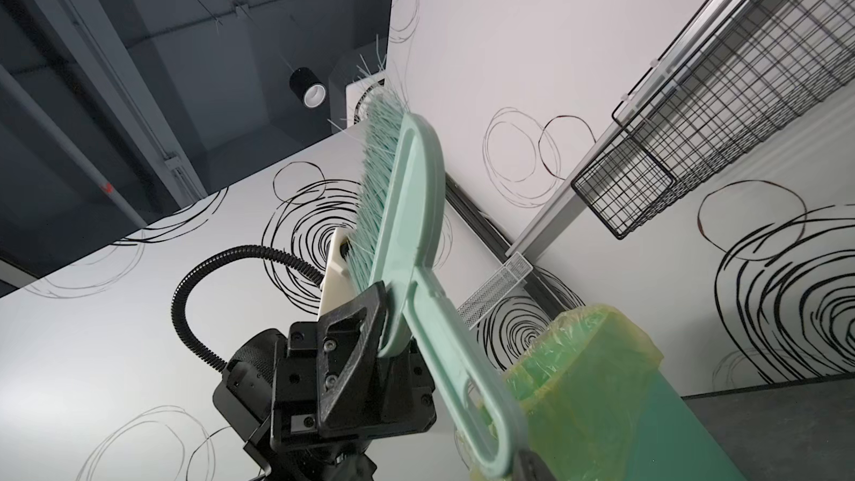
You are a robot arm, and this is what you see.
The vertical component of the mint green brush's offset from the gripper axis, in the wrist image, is 0.7 inches up.
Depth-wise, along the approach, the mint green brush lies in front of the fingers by 4.2 inches.
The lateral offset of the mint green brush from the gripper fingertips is 0.8 inches left.
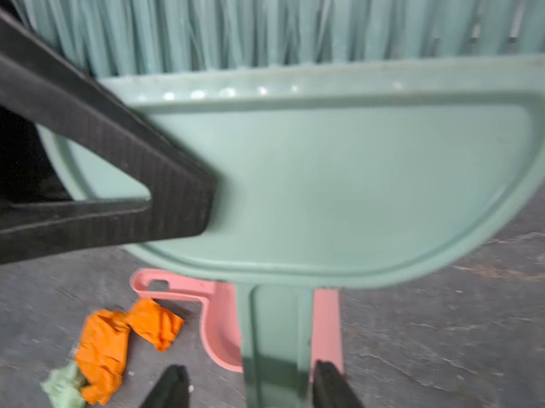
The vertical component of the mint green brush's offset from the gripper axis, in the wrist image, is 3.3 inches up.
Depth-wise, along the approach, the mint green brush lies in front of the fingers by 0.3 inches.
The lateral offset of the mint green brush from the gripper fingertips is 0.5 inches right.
